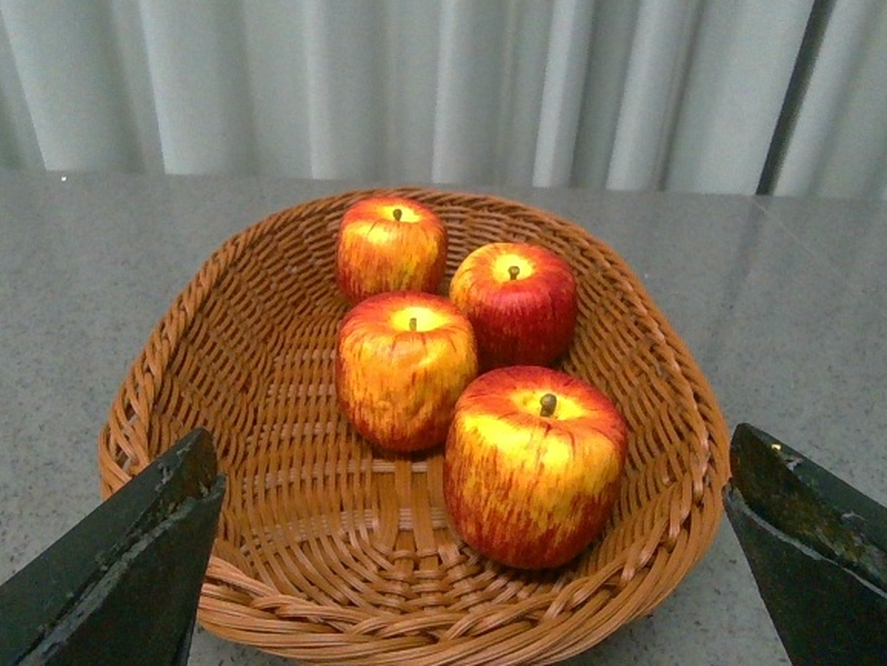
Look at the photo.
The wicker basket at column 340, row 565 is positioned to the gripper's left.
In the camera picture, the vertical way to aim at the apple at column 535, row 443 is down.
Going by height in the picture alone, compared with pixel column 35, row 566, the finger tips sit higher.
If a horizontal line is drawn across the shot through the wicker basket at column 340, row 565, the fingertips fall above it.
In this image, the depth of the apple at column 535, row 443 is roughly 8 inches.
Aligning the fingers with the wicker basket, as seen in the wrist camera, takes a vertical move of 5 inches down.
